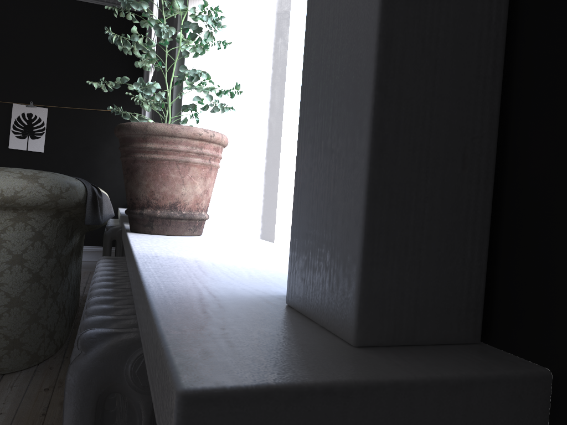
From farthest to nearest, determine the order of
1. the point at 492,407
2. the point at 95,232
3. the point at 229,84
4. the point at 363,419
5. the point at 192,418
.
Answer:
the point at 95,232, the point at 229,84, the point at 492,407, the point at 363,419, the point at 192,418

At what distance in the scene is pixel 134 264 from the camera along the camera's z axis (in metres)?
0.90

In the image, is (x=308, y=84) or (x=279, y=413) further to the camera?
(x=308, y=84)

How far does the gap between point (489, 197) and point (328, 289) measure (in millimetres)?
172

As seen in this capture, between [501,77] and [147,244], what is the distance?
0.96 metres

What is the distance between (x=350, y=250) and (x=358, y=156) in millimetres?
83

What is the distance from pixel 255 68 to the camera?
2.10 metres

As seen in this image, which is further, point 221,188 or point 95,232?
point 95,232

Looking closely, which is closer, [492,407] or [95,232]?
[492,407]

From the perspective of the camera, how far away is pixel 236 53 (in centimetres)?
207

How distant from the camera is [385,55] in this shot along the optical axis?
41 centimetres

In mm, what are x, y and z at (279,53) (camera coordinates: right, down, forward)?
(-18, -734, 2133)

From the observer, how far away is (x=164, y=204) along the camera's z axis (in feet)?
5.02

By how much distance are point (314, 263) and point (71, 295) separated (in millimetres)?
3397

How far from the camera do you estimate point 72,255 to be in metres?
3.34

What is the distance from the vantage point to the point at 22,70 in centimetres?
621

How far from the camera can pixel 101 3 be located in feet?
21.1

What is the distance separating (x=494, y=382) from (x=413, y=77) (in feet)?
0.84

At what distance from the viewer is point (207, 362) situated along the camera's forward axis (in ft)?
1.16

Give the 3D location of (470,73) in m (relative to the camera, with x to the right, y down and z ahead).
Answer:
(0.17, -0.13, 0.44)

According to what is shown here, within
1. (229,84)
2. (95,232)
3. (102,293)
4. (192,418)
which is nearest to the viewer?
(192,418)

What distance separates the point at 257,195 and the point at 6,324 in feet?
5.40

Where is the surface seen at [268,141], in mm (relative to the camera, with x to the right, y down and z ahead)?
(-64, -350, 2139)
